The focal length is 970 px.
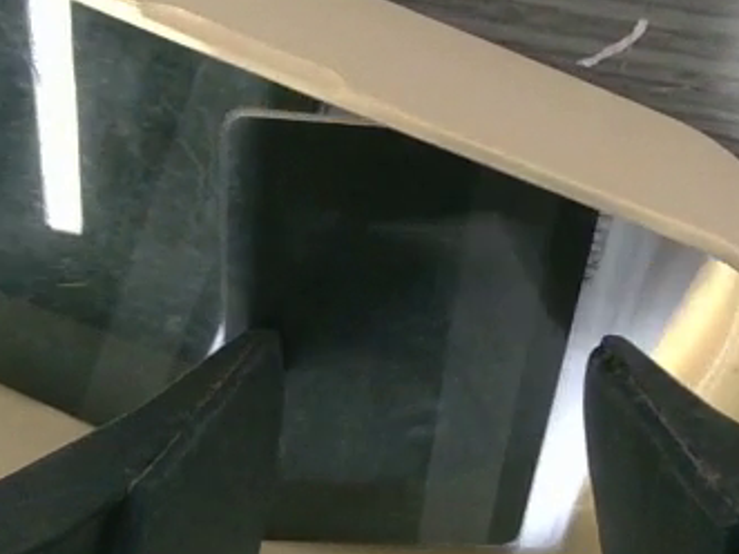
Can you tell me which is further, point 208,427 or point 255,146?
point 255,146

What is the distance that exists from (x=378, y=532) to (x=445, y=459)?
2.0 cm

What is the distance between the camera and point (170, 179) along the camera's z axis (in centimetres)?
15.9

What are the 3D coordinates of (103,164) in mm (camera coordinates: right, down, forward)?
(-43, -18, 160)

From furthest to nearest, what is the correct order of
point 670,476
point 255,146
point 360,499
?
point 360,499
point 255,146
point 670,476

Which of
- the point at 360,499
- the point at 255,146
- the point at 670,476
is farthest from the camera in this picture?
the point at 360,499

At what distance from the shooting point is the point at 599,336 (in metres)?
0.155

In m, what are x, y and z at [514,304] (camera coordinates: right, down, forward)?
(0.023, 0.004, 0.153)

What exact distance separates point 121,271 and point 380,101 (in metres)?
0.075

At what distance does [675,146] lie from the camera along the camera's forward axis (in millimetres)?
133

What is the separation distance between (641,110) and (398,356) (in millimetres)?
56

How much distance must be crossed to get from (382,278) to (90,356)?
0.061 metres

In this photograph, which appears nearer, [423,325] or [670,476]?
[670,476]

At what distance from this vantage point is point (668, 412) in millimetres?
106

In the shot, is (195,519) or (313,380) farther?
(313,380)

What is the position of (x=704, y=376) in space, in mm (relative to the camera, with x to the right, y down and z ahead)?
(58, 17, 162)

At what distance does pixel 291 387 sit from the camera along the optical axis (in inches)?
6.49

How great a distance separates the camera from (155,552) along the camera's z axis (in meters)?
0.090

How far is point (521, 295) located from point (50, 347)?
0.087 meters

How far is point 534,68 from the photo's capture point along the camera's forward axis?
0.137 metres

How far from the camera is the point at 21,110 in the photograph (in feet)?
0.521

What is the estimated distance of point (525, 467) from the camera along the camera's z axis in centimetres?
16.9

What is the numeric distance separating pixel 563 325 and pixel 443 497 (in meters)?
0.041
